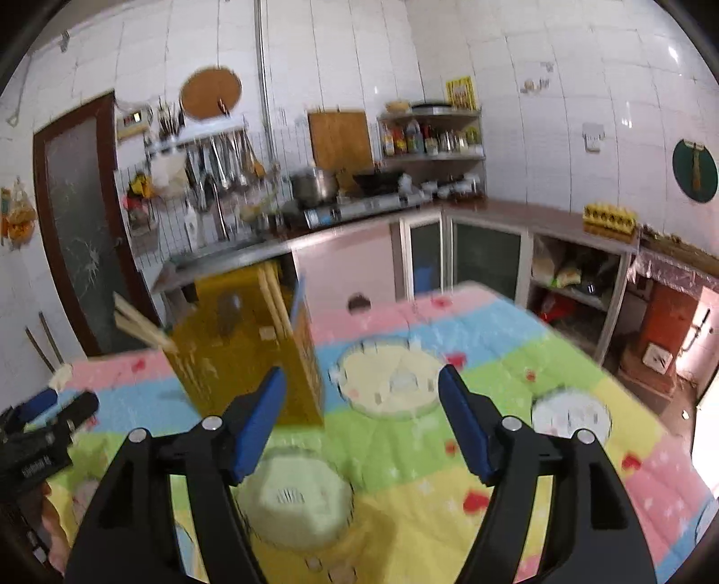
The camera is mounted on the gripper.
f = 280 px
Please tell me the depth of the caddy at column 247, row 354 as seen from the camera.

Approx. 24.2 centimeters

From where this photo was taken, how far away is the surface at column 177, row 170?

Approx. 107.3 centimeters

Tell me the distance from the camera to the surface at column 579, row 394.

Approx. 23.1 centimeters

